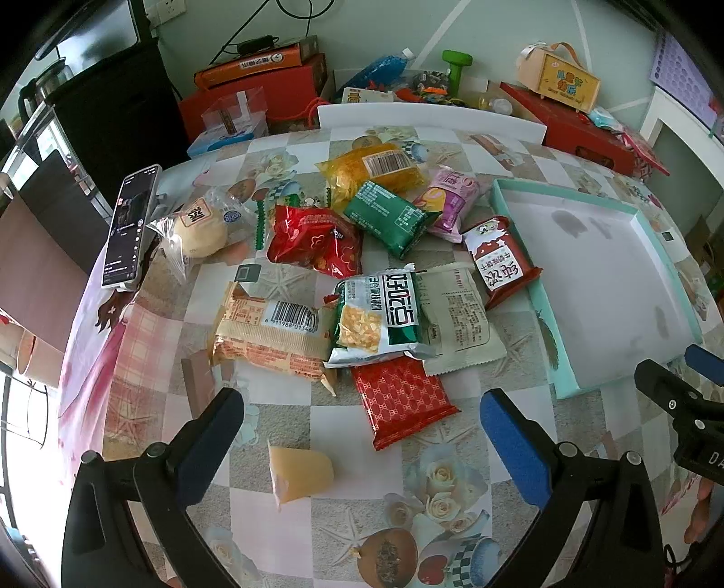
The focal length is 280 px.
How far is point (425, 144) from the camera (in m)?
0.32
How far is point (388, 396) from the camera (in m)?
0.17
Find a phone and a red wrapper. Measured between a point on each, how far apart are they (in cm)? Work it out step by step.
Phone: at (129, 237), depth ≈ 23.8 cm
Red wrapper: at (403, 400), depth ≈ 17.1 cm
Difference across the image ≈ 33.6 cm
Depth difference = 23.8 − 17.1 = 6.7 cm
Total distance = √(difference across the image² + depth difference²) = √(33.6² + 6.7²) = 34.3 cm
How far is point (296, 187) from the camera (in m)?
0.29
